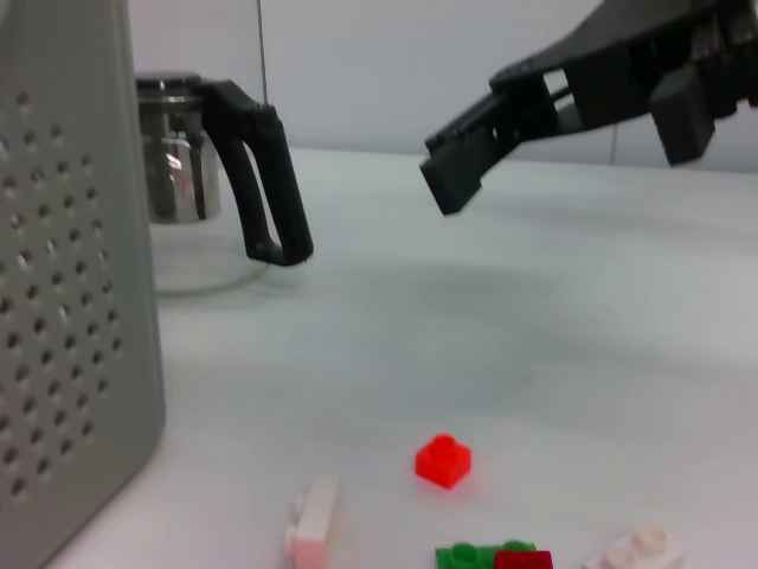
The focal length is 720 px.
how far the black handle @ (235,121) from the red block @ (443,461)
approximately 226 millimeters

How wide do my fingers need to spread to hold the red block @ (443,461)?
approximately 18 millimeters

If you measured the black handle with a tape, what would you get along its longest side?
approximately 109 millimeters

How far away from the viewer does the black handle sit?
approximately 396 millimeters

